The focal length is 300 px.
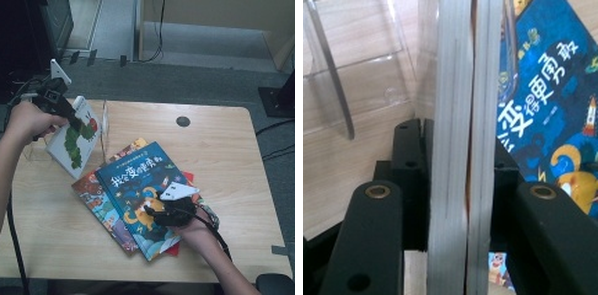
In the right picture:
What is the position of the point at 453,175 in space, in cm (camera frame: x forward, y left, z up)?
(7.2, 0.0, -0.7)

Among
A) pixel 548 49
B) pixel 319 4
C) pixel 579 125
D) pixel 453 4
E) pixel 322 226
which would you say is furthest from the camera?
pixel 579 125

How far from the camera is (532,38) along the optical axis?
0.960 feet

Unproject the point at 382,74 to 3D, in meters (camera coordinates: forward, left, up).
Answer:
(0.259, 0.060, 0.065)

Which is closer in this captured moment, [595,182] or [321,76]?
[321,76]

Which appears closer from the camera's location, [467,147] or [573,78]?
[467,147]

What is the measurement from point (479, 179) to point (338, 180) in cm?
21.0

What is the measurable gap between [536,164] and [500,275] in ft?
0.407

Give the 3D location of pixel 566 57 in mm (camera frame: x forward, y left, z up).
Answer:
(316, -115, 90)

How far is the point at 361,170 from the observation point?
264 mm

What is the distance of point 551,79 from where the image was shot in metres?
0.311

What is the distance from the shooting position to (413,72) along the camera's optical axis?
0.271 meters

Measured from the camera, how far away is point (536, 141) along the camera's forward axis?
1.032 ft

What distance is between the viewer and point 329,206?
25.5 centimetres

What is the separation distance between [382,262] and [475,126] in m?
0.037

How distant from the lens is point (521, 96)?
297 mm

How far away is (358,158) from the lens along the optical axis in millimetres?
260

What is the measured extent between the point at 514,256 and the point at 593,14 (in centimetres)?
36.5

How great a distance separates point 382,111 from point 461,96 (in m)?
0.205

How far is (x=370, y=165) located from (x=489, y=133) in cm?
21.0

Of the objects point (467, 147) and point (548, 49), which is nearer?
point (467, 147)

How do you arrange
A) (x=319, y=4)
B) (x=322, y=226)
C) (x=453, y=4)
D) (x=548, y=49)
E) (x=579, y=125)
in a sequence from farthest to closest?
(x=579, y=125) → (x=548, y=49) → (x=322, y=226) → (x=319, y=4) → (x=453, y=4)

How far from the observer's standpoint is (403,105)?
27.2 cm
